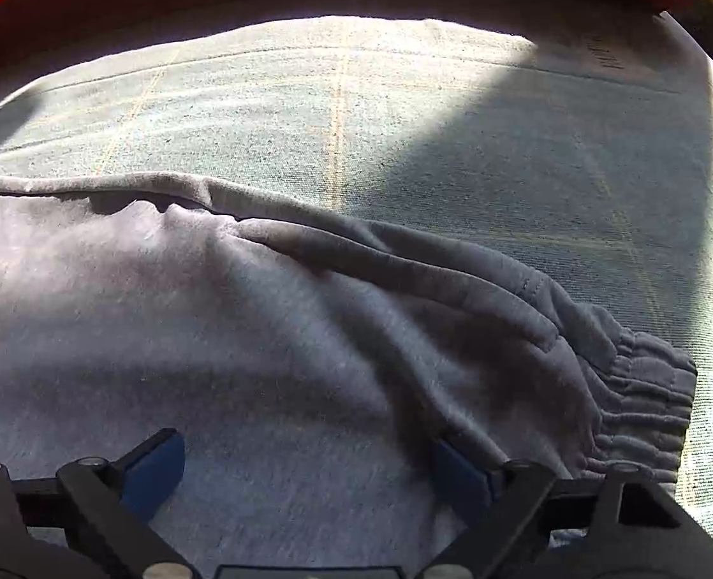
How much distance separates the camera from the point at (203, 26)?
419 mm
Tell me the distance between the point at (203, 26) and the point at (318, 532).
473 mm
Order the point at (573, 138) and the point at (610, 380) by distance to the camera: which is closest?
the point at (610, 380)
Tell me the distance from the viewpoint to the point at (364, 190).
243 mm
